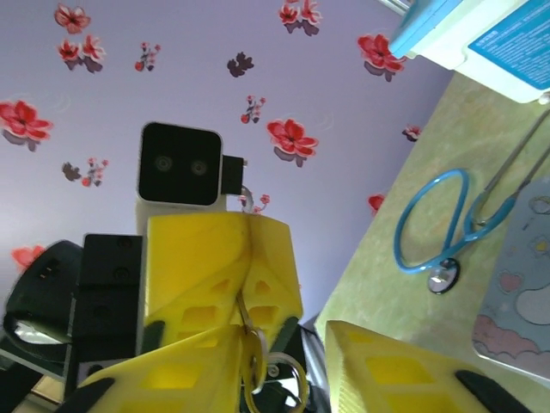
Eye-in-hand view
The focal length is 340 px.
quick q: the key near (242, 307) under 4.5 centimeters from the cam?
No.
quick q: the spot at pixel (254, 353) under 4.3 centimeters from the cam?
No.
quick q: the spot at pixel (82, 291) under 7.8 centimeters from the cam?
No.
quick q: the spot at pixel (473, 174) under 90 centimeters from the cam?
Yes.
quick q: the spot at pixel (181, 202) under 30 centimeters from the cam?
Yes.
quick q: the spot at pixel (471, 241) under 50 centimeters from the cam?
Yes.
